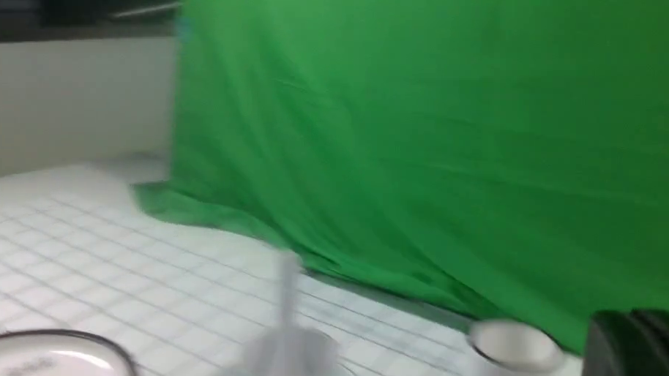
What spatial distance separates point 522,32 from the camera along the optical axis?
65.4 centimetres

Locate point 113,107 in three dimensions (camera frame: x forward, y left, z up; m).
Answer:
(1.472, 0.471, 0.172)

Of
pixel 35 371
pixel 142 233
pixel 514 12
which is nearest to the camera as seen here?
pixel 35 371

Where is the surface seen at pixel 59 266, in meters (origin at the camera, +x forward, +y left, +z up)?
(0.790, 0.312, -0.090)

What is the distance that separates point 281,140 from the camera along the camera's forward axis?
869mm

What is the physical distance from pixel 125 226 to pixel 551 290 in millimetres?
555

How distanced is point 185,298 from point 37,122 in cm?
97.8

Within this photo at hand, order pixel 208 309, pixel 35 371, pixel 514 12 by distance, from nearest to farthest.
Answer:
pixel 35 371
pixel 514 12
pixel 208 309

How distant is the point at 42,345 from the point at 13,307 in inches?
4.25

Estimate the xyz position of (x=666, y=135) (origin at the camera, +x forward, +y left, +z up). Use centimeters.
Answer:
(58.8, -30.4, 4.8)

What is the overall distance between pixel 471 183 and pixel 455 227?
0.06 meters

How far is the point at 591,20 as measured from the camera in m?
0.61

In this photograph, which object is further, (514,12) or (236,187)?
(236,187)

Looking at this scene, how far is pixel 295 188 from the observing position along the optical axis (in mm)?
864

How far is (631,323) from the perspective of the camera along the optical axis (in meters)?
0.10

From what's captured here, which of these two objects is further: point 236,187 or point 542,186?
point 236,187

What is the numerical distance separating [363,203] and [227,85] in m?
0.27

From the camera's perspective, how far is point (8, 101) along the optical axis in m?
1.51

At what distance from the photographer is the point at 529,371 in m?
0.50

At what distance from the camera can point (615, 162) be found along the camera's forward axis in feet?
2.03

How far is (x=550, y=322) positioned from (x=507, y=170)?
166 millimetres

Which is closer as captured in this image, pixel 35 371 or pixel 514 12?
pixel 35 371

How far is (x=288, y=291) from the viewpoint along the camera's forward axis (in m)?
0.51
